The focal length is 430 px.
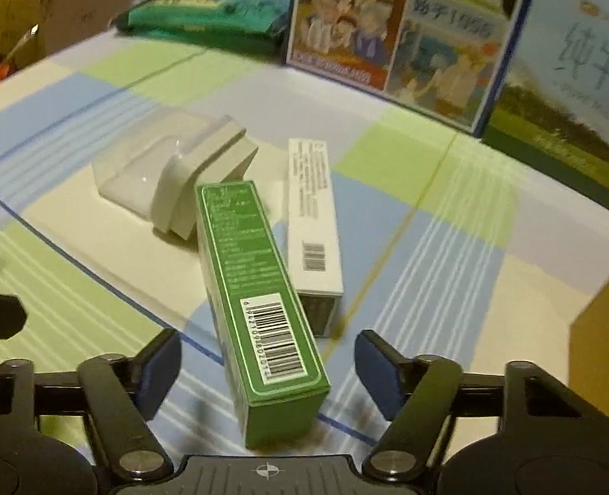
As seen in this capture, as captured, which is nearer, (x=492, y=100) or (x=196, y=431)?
(x=196, y=431)

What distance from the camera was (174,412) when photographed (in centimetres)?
18.0

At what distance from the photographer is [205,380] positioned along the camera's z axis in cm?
19.5

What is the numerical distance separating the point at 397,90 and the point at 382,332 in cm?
27.3

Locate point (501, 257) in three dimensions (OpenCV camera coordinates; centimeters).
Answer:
(14.3, 0.8, 28.7)

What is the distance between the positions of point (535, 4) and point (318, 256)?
0.983 feet

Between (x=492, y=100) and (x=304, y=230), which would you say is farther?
(x=492, y=100)

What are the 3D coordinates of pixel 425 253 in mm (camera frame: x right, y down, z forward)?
(81, 4, 278)

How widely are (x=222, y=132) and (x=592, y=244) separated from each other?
0.320m

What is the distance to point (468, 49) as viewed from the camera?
34.6 centimetres

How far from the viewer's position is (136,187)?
271 mm

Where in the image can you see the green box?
[262,297]

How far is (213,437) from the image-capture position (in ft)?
0.577

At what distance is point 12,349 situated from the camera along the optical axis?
180 mm

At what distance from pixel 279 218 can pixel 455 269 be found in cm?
12.1

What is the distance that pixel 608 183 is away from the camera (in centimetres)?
34.6

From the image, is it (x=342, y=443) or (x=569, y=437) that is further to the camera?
(x=342, y=443)

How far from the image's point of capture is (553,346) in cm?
23.9
